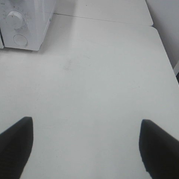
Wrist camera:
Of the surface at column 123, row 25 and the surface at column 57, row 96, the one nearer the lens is the surface at column 57, row 96.
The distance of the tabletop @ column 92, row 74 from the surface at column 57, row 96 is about 116 millimetres.
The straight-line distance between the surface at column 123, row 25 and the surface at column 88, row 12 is 147 millimetres.
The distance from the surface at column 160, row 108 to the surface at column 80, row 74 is 212 millimetres.
